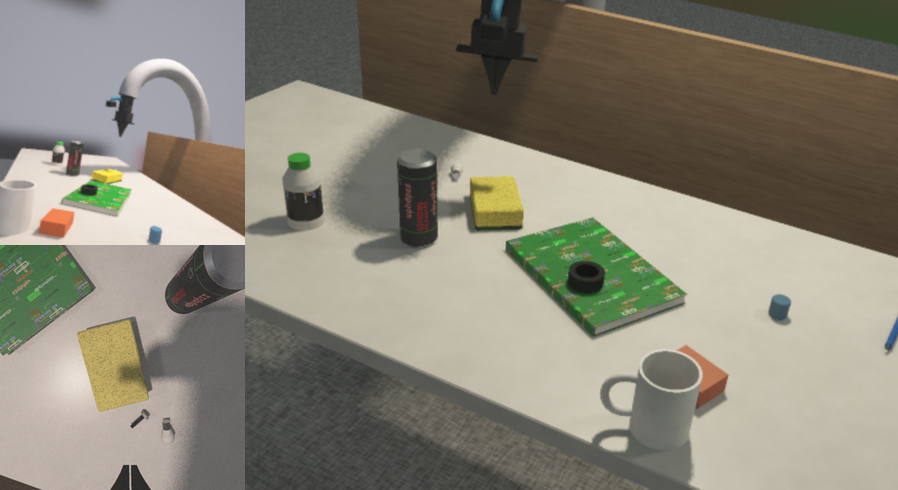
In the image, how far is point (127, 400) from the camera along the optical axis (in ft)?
0.842

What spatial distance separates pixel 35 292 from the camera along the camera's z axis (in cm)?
25.6

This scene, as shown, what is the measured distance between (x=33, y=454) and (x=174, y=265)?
34.9 cm

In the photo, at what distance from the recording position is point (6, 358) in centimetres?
28.1

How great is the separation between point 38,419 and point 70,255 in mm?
240

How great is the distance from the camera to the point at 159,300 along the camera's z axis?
27.5 centimetres

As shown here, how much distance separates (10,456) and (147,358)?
0.257 meters

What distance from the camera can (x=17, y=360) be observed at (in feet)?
0.925

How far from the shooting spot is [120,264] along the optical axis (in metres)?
0.268

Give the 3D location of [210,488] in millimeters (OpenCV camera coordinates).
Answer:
(143, 197, 312)

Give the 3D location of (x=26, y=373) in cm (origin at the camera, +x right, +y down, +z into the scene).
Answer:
(-14.0, 0.9, 28.4)

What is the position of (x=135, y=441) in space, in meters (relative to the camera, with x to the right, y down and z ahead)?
(0.020, 0.115, 0.300)

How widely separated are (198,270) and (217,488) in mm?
331

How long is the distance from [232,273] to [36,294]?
22.8 centimetres

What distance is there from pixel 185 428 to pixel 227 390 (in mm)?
86

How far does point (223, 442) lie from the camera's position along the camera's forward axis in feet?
0.994

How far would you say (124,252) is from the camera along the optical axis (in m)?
0.267

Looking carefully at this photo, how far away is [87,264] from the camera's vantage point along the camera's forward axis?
268mm
